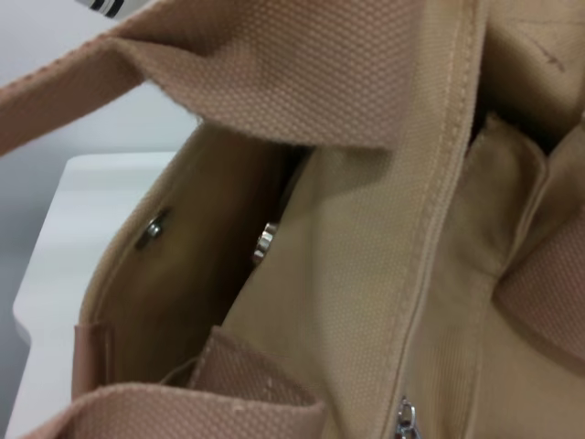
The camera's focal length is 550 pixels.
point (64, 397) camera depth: 16.1 inches
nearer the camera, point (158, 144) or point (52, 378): point (52, 378)
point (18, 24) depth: 27.8 inches
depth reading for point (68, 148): 31.7 inches
